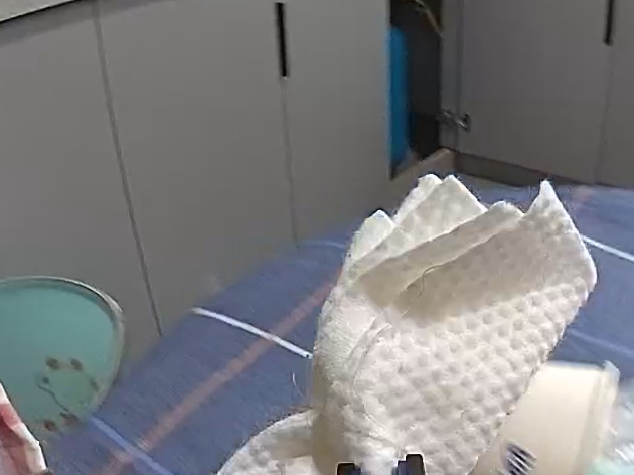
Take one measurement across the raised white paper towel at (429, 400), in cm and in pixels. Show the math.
True size ≈ 4.6 cm
Edges: (316, 329), (493, 440)
Apparent size = sqrt((493 - 316)^2 + (440 - 329)^2) = 209 px
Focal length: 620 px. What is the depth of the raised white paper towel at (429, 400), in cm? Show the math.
Depth = focal length * true size / apparent size = 620 * 4.6 / 209 = 13.6 cm
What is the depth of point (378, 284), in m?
0.130
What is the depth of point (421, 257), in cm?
12.9
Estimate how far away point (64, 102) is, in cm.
76.0
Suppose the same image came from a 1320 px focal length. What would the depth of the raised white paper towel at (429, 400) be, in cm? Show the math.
Depth = focal length * true size / apparent size = 1320 * 4.6 / 209 = 29.1 cm
